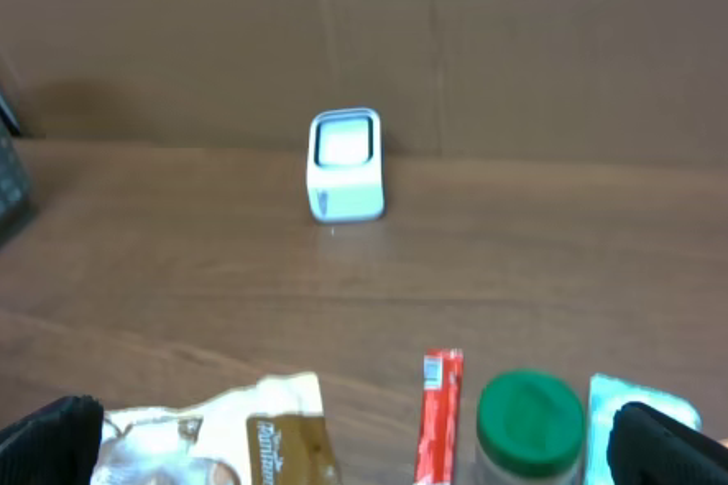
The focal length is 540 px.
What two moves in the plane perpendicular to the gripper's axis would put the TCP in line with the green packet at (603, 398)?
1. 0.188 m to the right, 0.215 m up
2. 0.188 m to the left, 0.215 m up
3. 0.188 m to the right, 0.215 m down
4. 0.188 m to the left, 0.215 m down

3

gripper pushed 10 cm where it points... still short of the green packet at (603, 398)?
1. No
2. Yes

2

